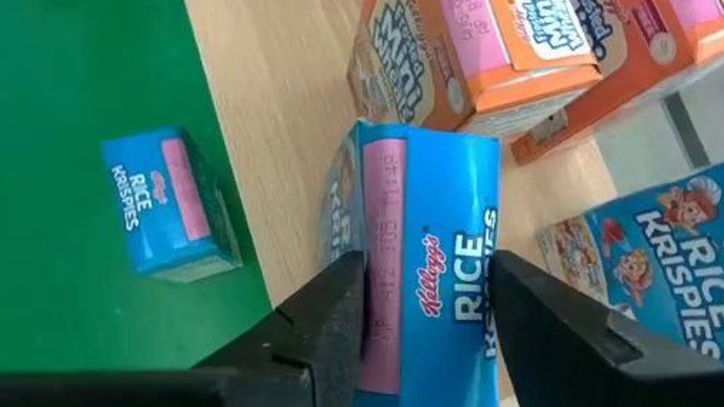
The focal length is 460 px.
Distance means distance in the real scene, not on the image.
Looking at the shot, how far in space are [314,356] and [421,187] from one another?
4.8 cm

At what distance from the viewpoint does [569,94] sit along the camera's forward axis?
0.427ft

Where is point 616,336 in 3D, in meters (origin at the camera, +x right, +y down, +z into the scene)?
(0.037, 0.019, 0.064)

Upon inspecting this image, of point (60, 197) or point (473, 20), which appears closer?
point (473, 20)

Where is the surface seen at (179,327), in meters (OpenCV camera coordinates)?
(-0.132, 0.090, 0.346)

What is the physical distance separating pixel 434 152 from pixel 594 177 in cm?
19.2

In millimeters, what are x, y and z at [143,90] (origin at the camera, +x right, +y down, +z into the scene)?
(-172, -89, 376)

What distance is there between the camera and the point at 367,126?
10.7cm

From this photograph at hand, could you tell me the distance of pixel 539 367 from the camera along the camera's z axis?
7.9cm

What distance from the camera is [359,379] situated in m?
0.095

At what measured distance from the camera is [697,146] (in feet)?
4.652

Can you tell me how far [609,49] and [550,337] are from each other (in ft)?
0.436

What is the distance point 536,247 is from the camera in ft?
0.791

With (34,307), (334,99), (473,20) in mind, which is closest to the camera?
(473,20)

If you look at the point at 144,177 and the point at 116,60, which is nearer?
the point at 144,177

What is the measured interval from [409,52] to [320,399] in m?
0.119

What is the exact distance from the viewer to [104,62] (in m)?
0.376

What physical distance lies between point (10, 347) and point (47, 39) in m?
0.230

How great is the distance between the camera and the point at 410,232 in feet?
0.323

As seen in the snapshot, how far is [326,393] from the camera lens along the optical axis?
0.225ft

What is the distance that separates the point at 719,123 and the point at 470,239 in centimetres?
180.0

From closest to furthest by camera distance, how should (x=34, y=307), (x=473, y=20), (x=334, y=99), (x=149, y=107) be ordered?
(x=473, y=20) → (x=334, y=99) → (x=34, y=307) → (x=149, y=107)
